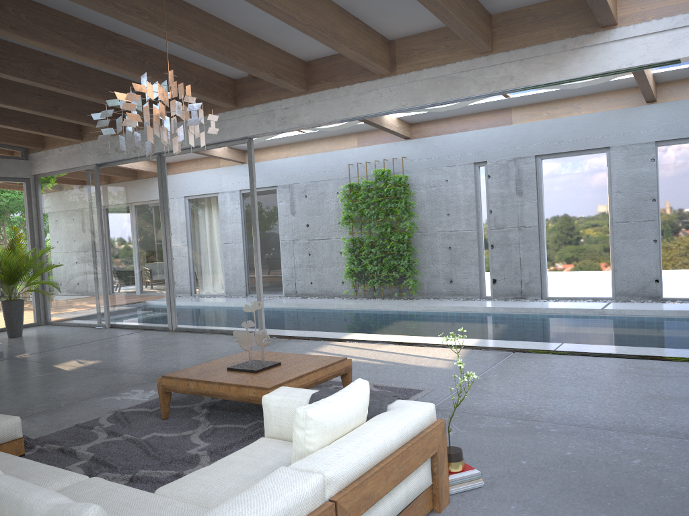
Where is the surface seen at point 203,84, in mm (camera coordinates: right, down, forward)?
(-1779, -2186, 7529)

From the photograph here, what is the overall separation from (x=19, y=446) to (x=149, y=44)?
4657 millimetres

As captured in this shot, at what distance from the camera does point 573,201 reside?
9.97 meters

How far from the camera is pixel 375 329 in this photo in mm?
8646

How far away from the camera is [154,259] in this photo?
9380mm

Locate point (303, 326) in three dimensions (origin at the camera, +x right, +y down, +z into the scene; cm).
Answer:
(-63, 107, 929)

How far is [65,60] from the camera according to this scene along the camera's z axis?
7.22 meters

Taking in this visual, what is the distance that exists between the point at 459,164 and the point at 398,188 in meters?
1.21

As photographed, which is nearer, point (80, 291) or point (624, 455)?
point (624, 455)

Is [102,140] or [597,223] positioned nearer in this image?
[102,140]

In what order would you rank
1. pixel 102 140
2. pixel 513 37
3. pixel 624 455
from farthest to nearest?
pixel 513 37 → pixel 102 140 → pixel 624 455

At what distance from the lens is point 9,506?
1745 mm

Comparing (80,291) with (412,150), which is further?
(412,150)

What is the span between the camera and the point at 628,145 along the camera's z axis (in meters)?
9.40

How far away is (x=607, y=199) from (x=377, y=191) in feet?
13.5

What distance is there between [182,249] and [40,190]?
365cm

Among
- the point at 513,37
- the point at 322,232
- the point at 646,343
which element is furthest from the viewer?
the point at 322,232

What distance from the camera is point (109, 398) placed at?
5358 mm

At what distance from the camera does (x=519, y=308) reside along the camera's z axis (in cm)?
951

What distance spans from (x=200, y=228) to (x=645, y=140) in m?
6.95

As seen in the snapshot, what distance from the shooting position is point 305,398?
312 cm

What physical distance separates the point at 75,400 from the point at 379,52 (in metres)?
4.66

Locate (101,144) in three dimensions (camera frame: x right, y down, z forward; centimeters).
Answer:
(-391, -183, 963)
